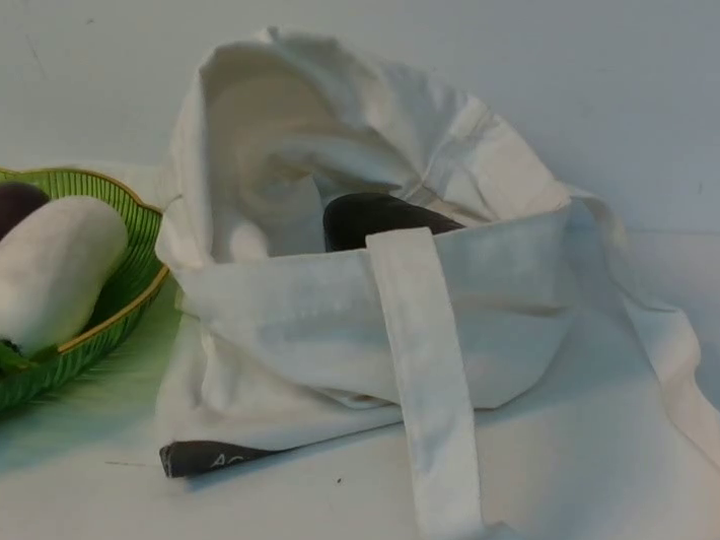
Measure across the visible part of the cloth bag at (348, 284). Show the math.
Real size ≈ 24.4 cm
Endpoints: (160, 230), (696, 386)
Size in pixels = sqrt((696 - 160)^2 + (386 - 230)^2) = 558 px
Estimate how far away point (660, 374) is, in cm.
42.2
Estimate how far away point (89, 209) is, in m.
0.440
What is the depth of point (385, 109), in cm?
48.1
